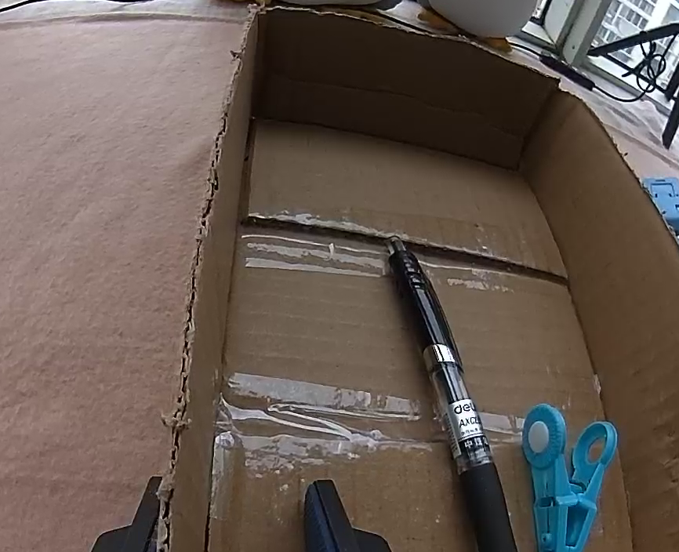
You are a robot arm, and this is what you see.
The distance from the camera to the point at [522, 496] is 142 millimetres.
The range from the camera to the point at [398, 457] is 141 millimetres.
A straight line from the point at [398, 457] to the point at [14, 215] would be 177 millimetres long.
